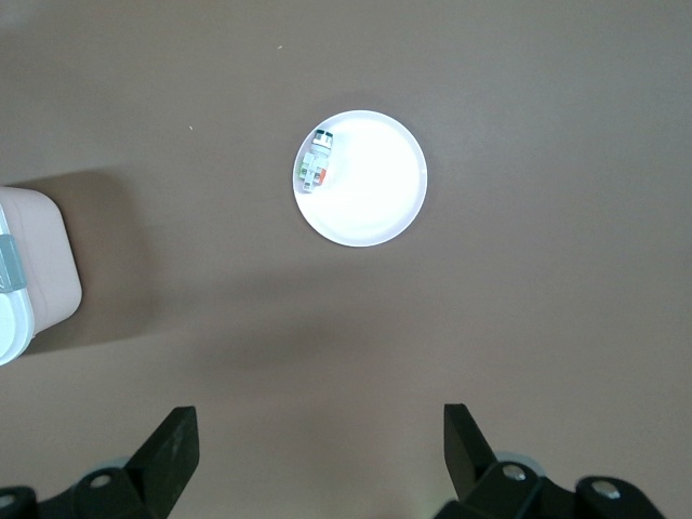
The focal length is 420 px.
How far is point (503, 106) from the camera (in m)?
0.57
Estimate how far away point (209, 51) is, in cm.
57.7
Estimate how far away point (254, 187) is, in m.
0.60
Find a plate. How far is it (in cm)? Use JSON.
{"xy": [371, 194], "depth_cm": 59.3}
